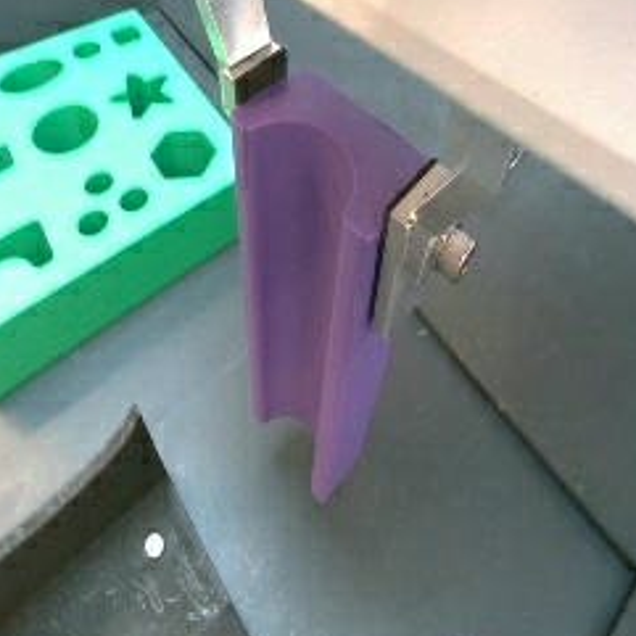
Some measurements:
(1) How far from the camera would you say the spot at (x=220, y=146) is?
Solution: around 13.2 inches
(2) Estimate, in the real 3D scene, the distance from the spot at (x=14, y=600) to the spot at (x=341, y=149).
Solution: around 9.5 inches
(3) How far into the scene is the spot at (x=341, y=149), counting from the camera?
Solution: around 4.8 inches
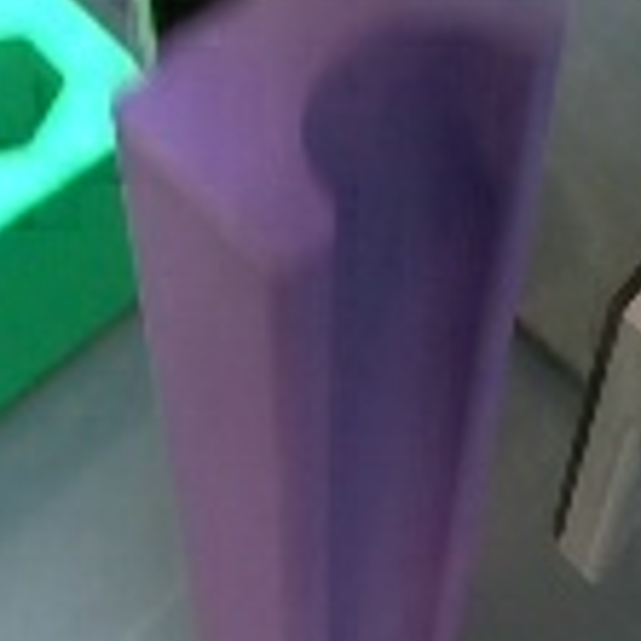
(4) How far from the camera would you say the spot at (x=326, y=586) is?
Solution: around 5.9 inches
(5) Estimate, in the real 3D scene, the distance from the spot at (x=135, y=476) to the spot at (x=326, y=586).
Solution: around 5.4 inches
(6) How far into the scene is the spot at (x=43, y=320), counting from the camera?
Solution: around 11.2 inches
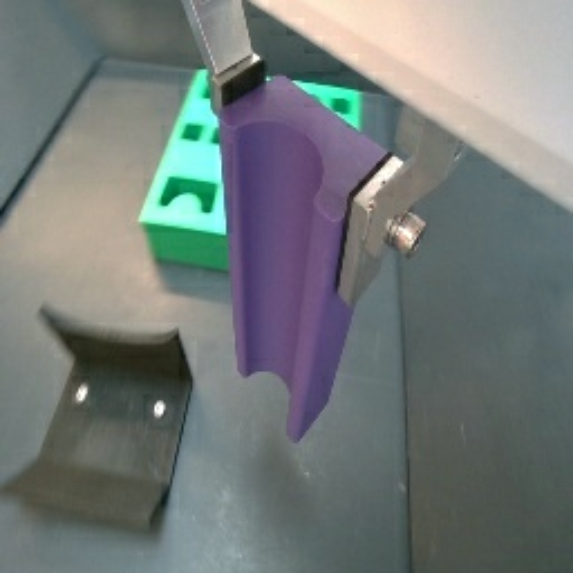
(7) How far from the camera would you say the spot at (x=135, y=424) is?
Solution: around 12.5 inches
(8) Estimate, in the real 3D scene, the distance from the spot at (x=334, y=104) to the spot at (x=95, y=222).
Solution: around 13.2 inches
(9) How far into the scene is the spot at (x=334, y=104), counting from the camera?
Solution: around 18.9 inches
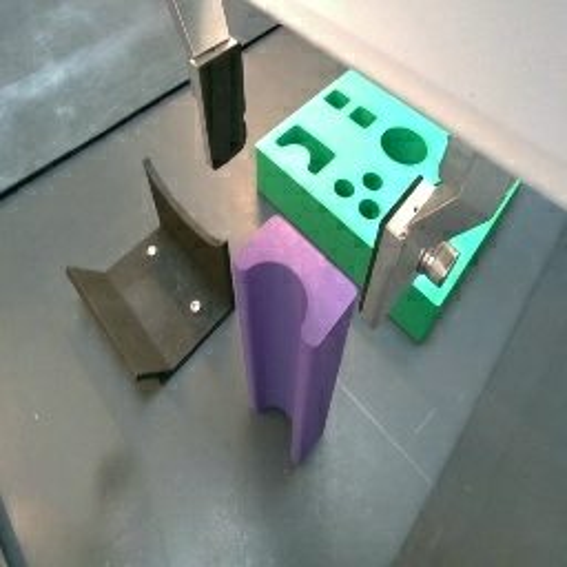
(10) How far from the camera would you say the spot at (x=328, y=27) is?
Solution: around 3.3 inches
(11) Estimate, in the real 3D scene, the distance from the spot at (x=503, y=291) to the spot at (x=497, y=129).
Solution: around 13.8 inches
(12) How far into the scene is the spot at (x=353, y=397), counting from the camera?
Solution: around 12.0 inches
